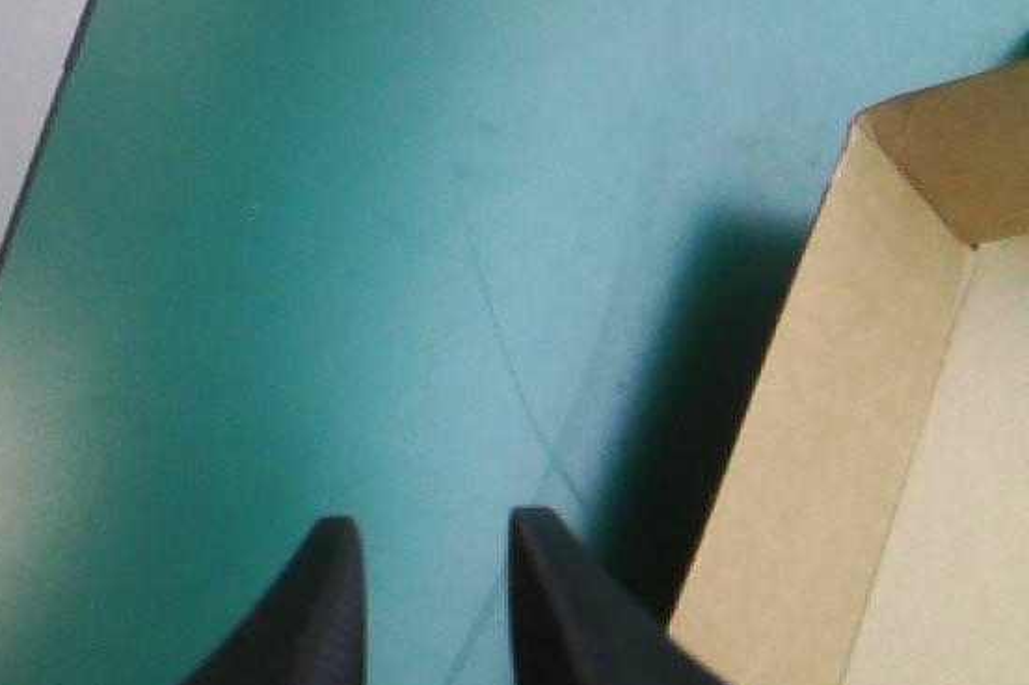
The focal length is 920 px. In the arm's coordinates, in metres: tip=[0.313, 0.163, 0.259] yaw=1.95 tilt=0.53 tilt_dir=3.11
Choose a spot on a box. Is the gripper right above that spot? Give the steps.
Box: pixel (856, 590)
Where the gripper would land: (302, 502)
Offset right in the picture ≈ 0.192 m
Offset up in the picture ≈ -0.037 m
Picture right, in the arm's axes = (cos(yaw), sin(yaw)) = (cos(1.95), sin(1.95)) = (-0.370, 0.929)
Picture up, in the arm's axes = (-sin(yaw), cos(yaw)) = (-0.929, -0.370)
Move = offset right × picture right + offset up × picture up = 0.192 × (-0.370, 0.929) + (-0.037) × (-0.929, -0.370) = (-0.037, 0.192) m
Goal = tip + move = (0.313, 0.163) + (-0.037, 0.192) = (0.276, 0.355) m
Distance to move = √((-0.037)² + 0.192²) = 0.196 m
Lined up (within 0.02 m)? 0.196 ≥ 0.02, so no
